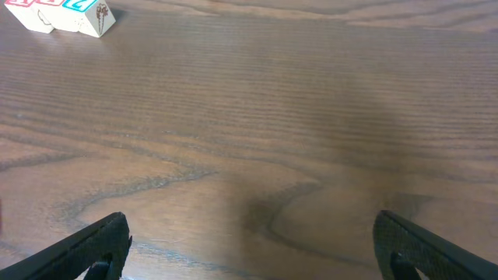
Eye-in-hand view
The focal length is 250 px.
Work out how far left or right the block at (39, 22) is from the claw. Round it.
My estimate is 22 centimeters to the left.
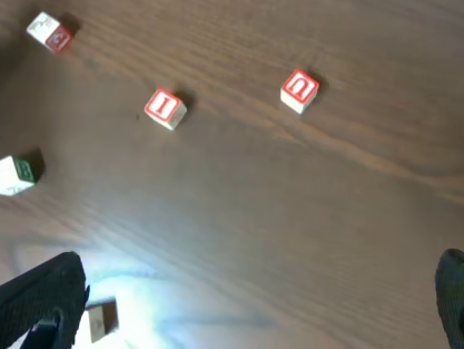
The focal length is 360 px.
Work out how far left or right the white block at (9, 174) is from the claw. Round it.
My estimate is 26 centimeters to the left.
